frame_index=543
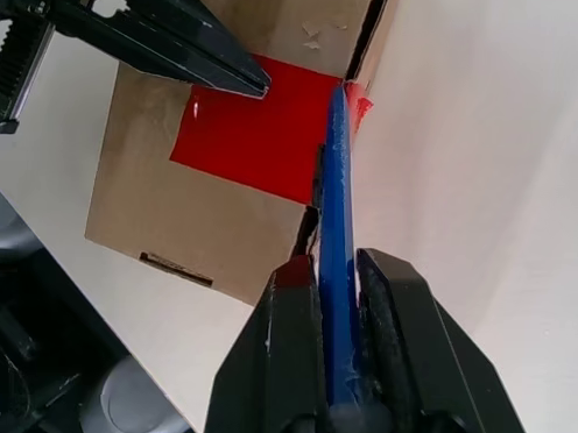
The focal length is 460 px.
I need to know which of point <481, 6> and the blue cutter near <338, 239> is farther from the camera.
Of the two, point <481, 6> and the blue cutter near <338, 239>, the farther is point <481, 6>.
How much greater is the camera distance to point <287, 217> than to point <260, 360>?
The extra depth of point <287, 217> over point <260, 360> is 0.108 metres.
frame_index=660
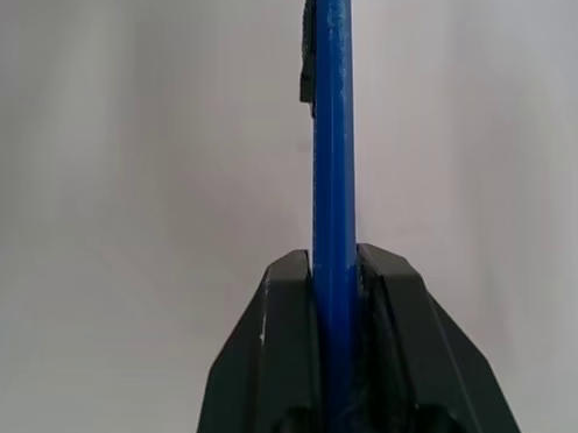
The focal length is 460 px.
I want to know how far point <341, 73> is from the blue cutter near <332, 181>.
The distance from point <341, 73> to the blue cutter near <332, 181> is 0.020 metres.
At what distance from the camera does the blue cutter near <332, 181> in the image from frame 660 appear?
Seen from the camera, the blue cutter near <332, 181> in the image from frame 660 lies at a depth of 0.077 metres.
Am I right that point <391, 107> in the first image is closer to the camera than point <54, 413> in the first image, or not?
yes
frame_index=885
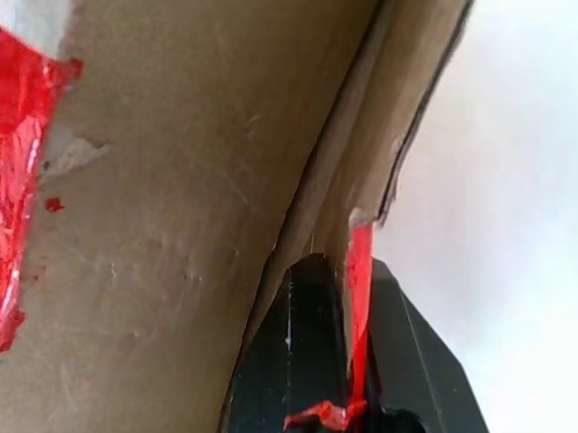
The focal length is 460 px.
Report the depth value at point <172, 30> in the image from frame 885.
The scene depth at point <172, 30> in the image from frame 885 is 0.062 metres.
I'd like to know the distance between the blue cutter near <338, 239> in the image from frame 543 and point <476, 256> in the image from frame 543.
The vector from the blue cutter near <338, 239> in the image from frame 543 to point <476, 256> in the image from frame 543 has a length of 0.173 metres.
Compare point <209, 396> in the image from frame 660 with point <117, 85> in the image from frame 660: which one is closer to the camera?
Between point <209, 396> in the image from frame 660 and point <117, 85> in the image from frame 660, the one that comes first in depth is point <209, 396> in the image from frame 660.
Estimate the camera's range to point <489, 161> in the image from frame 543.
From where the picture was taken, point <489, 161> in the image from frame 543 is about 0.229 metres away.
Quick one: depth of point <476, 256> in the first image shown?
Point <476, 256> in the first image shown sits 0.237 metres from the camera.
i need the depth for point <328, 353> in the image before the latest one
Seen from the camera, point <328, 353> in the image before the latest one lies at a depth of 0.071 metres.
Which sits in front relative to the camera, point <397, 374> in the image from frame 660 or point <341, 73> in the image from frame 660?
Comparing point <397, 374> in the image from frame 660 and point <341, 73> in the image from frame 660, the smaller distance from the camera belongs to point <397, 374> in the image from frame 660.
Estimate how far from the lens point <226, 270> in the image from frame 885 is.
The camera's distance to point <226, 270> in the image from frame 885 comes out to 0.097 metres.
